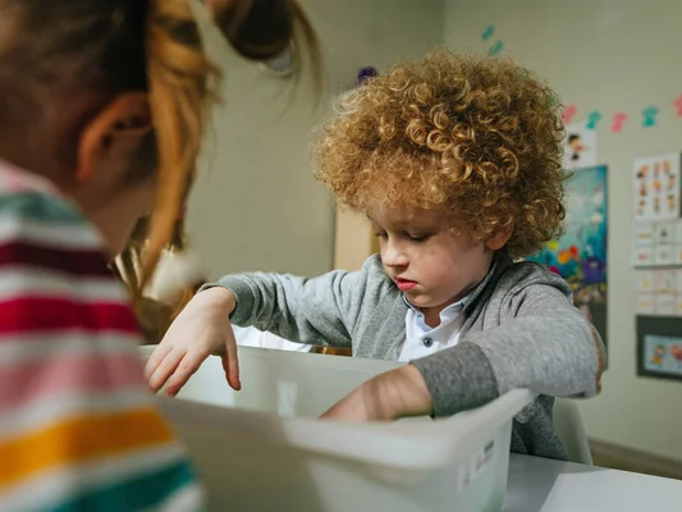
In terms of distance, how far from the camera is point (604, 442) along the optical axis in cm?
167

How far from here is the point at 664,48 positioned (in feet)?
5.31

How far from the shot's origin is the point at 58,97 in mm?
244

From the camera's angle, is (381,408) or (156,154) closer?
(156,154)

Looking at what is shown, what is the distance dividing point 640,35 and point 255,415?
1.81 m

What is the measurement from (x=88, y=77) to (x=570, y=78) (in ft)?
6.09

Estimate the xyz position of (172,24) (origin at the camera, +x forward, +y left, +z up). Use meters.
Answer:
(0.27, 0.08, 0.11)

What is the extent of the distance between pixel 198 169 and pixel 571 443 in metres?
0.62

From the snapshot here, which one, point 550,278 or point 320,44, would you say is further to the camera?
point 550,278

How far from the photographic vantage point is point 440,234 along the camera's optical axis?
0.72m

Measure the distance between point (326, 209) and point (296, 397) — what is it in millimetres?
980

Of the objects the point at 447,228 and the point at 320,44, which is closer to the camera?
the point at 320,44

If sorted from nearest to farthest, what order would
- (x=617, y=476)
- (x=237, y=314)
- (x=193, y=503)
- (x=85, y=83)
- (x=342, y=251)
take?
(x=193, y=503), (x=85, y=83), (x=617, y=476), (x=237, y=314), (x=342, y=251)

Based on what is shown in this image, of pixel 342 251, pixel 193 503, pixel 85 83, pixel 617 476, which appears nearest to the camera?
pixel 193 503

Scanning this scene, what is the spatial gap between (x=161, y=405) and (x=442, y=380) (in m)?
0.18

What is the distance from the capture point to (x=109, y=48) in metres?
0.25

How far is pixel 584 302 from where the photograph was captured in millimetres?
1756

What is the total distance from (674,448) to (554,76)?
45.9 inches

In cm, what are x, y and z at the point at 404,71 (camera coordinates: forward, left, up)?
(81, -9, 26)

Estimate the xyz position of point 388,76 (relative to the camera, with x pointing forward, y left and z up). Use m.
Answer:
(0.82, -0.07, 0.25)

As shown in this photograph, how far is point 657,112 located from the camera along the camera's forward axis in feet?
5.34

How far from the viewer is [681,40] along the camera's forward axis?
62.4 inches

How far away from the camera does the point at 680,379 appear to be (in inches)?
60.9
